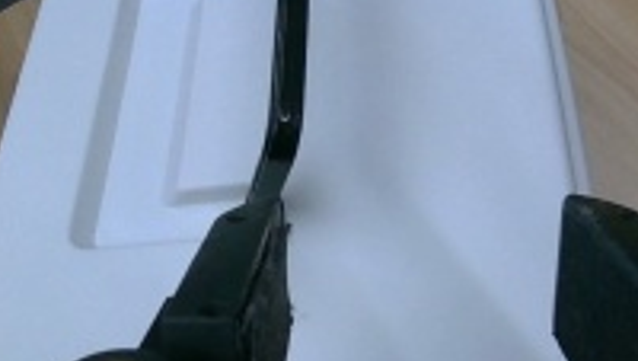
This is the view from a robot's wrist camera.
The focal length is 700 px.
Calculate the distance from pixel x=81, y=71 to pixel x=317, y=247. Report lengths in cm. 11.5 centimeters.
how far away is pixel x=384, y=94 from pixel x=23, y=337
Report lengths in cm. 12.2 centimeters.
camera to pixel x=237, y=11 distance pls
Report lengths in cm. 24.5 centimeters.
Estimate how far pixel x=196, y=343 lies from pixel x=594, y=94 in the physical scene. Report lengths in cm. 32.6 centimeters.
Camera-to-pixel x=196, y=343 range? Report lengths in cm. 7.1 centimeters.
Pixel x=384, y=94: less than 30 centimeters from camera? Yes.
